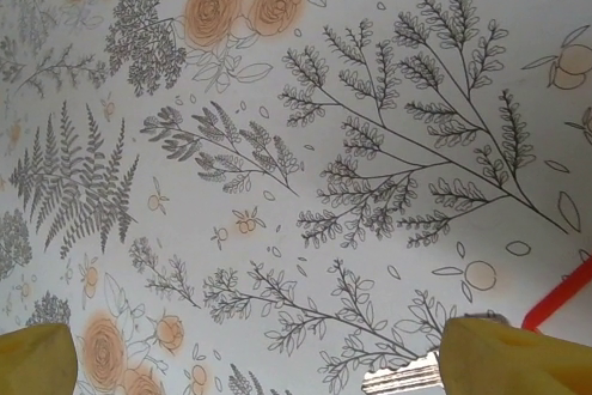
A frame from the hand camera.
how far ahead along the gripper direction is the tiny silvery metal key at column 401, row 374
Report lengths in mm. about 41 mm
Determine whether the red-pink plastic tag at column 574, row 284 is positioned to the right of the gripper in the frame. yep
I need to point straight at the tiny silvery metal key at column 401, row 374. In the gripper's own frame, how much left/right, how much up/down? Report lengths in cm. 4.9 cm to the right; 5.7 cm down
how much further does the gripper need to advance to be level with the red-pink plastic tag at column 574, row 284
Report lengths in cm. about 3.1 cm
